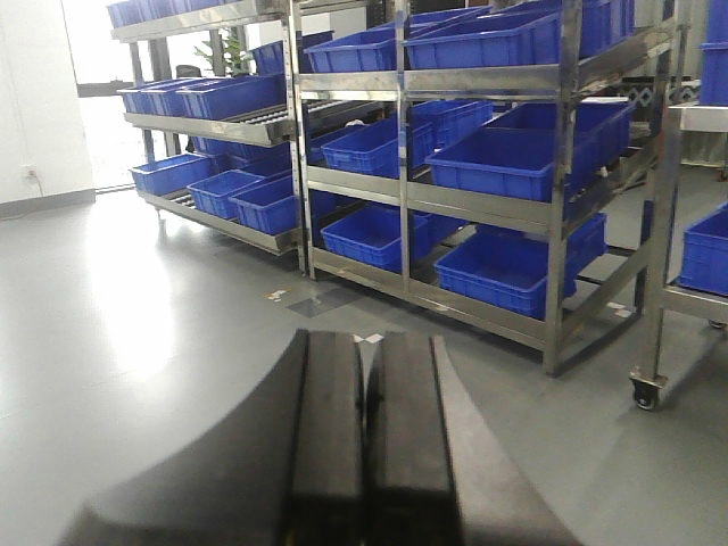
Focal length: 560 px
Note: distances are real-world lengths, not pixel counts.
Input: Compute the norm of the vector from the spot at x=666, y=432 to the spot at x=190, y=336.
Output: They're about 162.9 cm apart.
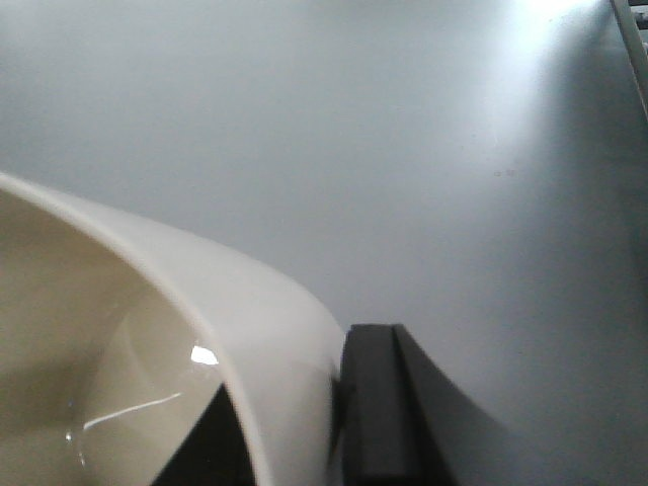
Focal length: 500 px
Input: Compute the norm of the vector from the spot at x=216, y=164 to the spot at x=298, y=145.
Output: They're about 24.5 cm apart.
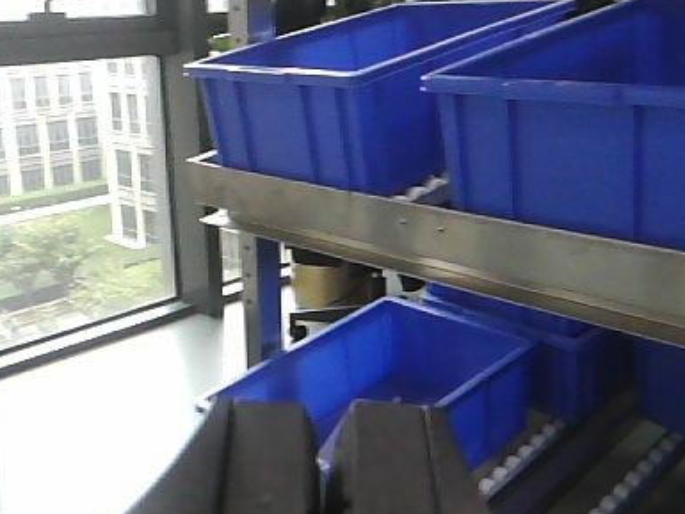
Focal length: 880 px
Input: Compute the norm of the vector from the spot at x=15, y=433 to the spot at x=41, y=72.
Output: They're about 106.7 cm apart.
